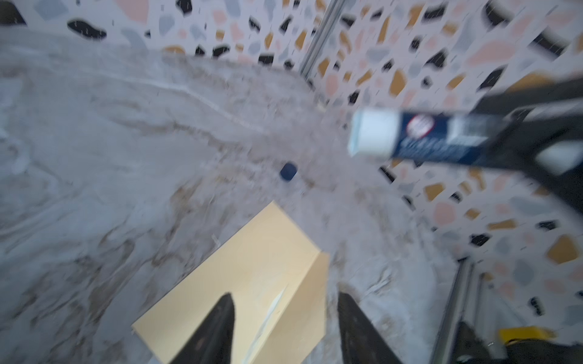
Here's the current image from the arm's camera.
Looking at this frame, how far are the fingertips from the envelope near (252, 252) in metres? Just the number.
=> 0.192
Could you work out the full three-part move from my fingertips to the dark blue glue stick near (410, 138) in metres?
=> right by 0.061, then up by 0.065, then forward by 0.037
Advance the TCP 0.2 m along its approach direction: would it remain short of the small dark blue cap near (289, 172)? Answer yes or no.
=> Yes
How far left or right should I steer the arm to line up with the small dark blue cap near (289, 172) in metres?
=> right by 0.007
